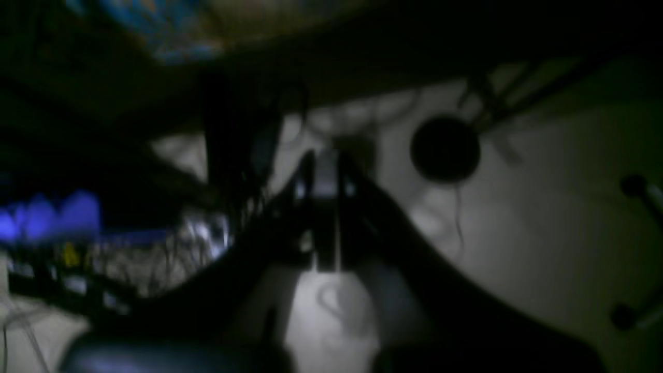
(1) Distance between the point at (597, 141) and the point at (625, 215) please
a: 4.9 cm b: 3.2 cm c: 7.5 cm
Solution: a
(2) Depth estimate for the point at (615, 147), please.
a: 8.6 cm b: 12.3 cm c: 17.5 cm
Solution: c
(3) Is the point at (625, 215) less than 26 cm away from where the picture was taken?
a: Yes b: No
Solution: a
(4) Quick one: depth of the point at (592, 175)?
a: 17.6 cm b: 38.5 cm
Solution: a
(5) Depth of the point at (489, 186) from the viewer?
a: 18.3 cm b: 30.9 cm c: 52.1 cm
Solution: a
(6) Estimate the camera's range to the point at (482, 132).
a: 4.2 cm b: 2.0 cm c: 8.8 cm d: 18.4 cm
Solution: d
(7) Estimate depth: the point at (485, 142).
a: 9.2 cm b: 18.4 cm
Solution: b
